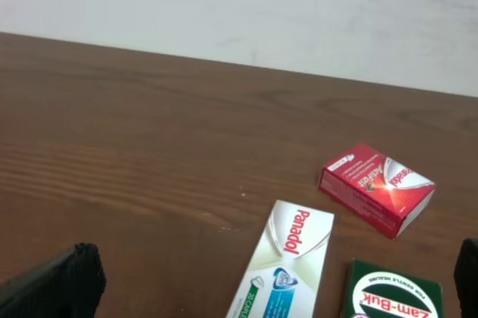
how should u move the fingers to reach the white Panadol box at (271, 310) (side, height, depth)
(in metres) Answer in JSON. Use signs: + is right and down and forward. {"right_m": 0.001, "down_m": 0.131, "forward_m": 0.087}
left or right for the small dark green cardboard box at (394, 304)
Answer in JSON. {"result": "right"}
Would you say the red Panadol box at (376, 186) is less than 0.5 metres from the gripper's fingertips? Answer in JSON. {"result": true}
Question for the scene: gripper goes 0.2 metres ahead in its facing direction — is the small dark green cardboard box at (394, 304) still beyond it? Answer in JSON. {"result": false}
